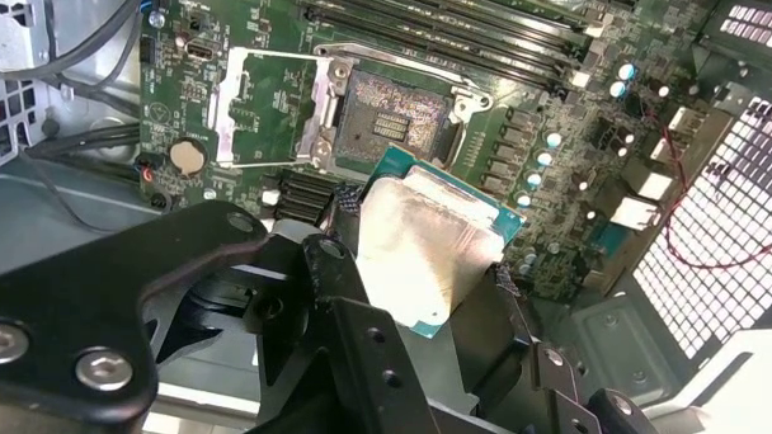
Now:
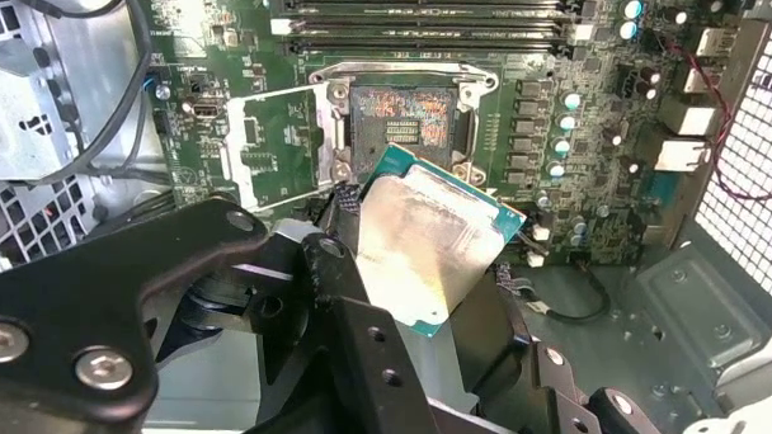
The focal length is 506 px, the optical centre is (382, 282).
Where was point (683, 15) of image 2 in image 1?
[666, 90]
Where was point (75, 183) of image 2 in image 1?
[31, 88]
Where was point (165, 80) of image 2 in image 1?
[163, 8]
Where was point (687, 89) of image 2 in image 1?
[653, 156]
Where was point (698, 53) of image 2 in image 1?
[670, 127]
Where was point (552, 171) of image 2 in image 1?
[519, 200]
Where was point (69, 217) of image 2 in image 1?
[15, 123]
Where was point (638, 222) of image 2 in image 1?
[582, 265]
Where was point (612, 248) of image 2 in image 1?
[553, 283]
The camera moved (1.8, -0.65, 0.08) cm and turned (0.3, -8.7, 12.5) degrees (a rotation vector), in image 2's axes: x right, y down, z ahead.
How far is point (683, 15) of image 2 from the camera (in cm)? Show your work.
In image 1: (666, 90)
Lens distortion: small
Corrected for the turn = (666, 90) rotated by (-0.3, 8.7, -12.5) degrees = (720, 3)
Shift in x = 720 - 683 = 37 px
Pixels from centre = 720 - 382 = 338 px
Depth = (focal length × move right - pixels from centre × move ahead) / shift = (506 × 1.8 - 338 × 0.08) / 37 = (910.8 - 27.04) / 37 = 883.76 / 37 = 23.9 cm
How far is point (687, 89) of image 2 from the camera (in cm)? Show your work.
In image 1: (653, 156)
Lens distortion: small
Corrected for the turn = (653, 156) rotated by (-0.3, 8.7, -12.5) degrees = (722, 77)
Shift in x = 722 - 687 = 35 px
Pixels from centre = 722 - 382 = 340 px
Depth = (focal length × move right - pixels from centre × move ahead) / shift = (506 × 1.8 - 340 × 0.08) / 35 = (910.8 - 27.2) / 35 = 883.6 / 35 = 25.2 cm
